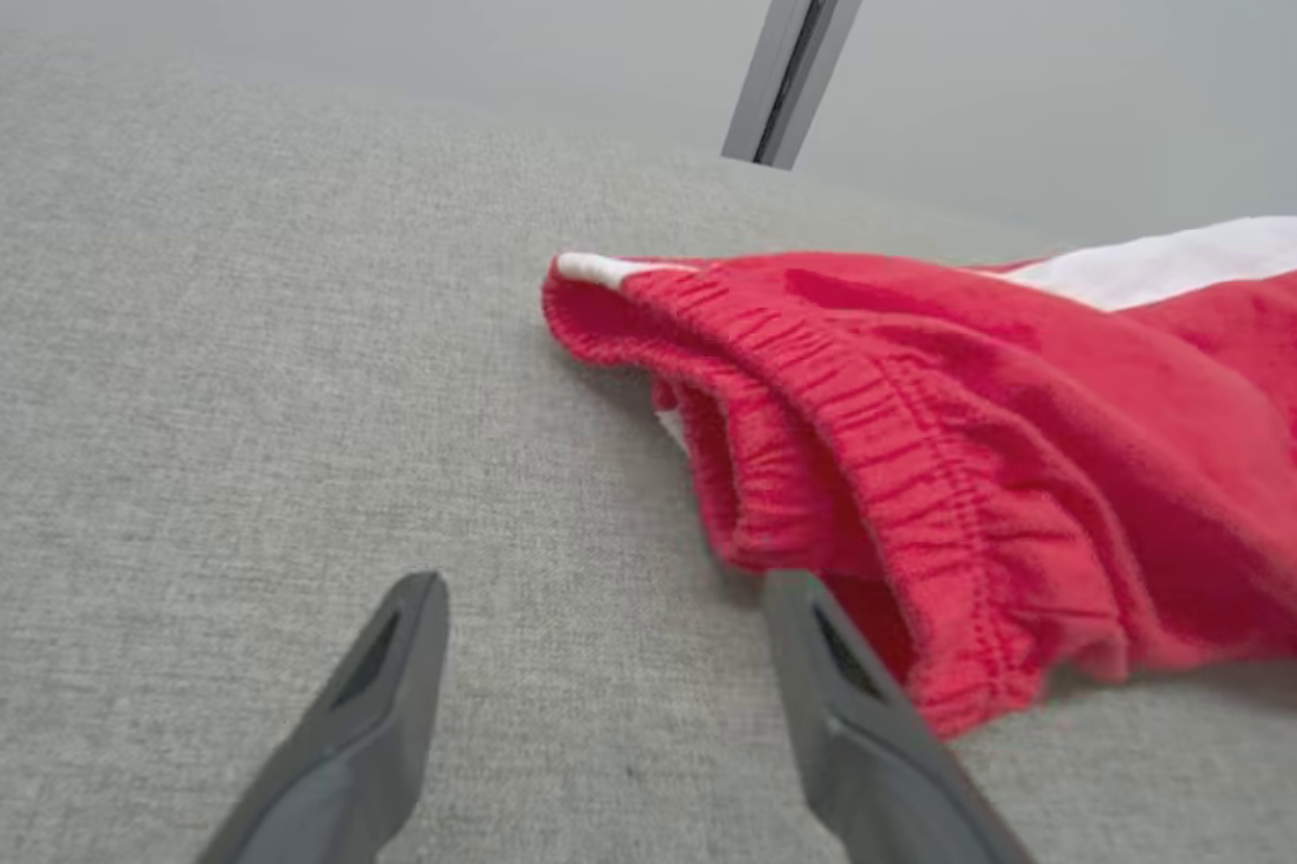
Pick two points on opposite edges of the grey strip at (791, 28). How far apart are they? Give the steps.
Real size ≈ 6.6 cm
Edges: (765, 18), (841, 49)
Apparent size = √((841 - 765)² + (49 - 18)²) = 82 px
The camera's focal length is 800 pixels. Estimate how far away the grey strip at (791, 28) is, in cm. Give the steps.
Distance from the camera = focal length × real size / apparent size = 800 × 6.6 / 82 = 64.4 cm
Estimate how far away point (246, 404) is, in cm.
16.4
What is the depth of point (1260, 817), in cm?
15.5
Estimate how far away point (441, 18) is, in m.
0.584
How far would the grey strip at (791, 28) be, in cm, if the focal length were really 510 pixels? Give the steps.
Distance from the camera = focal length × real size / apparent size = 510 × 6.6 / 82 = 41.0 cm
